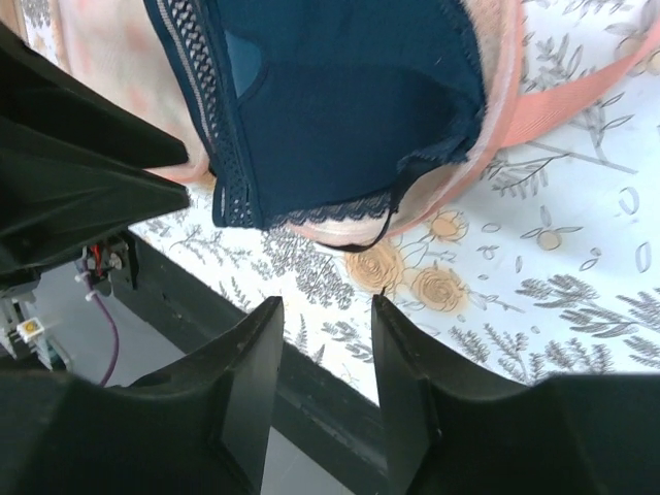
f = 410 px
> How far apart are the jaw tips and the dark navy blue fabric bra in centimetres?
Distance is 8.5cm.
